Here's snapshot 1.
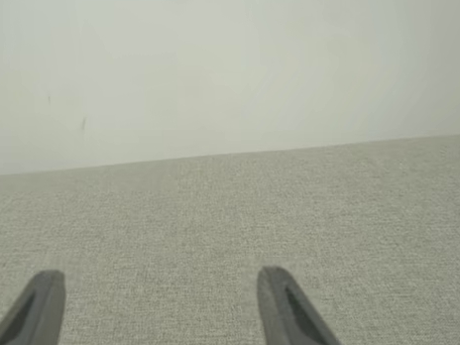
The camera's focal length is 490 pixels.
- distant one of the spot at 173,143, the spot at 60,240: the spot at 173,143
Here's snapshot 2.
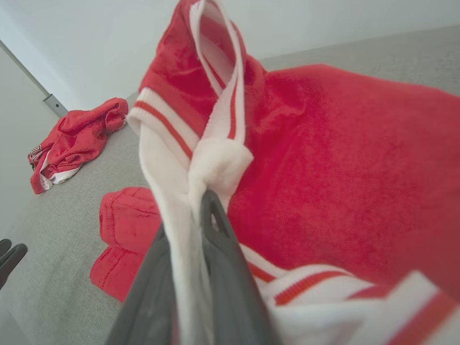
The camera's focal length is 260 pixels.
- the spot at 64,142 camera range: 400 millimetres
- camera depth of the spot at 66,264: 268 millimetres
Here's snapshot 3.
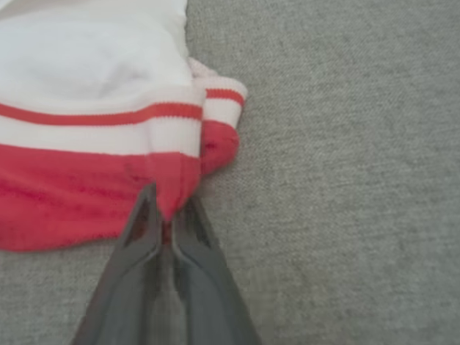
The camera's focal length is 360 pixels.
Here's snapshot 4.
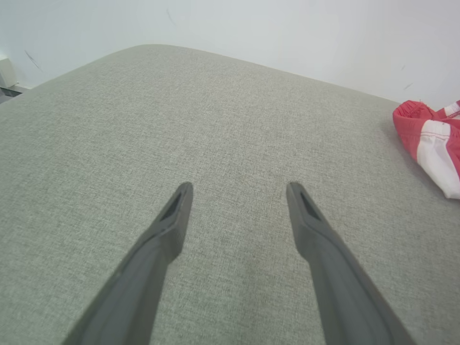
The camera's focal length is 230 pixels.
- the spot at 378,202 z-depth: 192 millimetres
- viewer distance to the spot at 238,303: 137 millimetres
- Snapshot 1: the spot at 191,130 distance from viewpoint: 597 millimetres
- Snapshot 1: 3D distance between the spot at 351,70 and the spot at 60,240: 403 millimetres
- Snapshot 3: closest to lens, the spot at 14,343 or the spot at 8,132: the spot at 14,343
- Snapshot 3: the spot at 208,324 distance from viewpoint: 65 millimetres
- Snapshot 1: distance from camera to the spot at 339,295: 247 millimetres
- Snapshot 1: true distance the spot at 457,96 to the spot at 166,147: 340 millimetres
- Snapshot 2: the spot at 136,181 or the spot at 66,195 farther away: the spot at 66,195
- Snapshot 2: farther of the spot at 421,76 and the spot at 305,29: the spot at 305,29
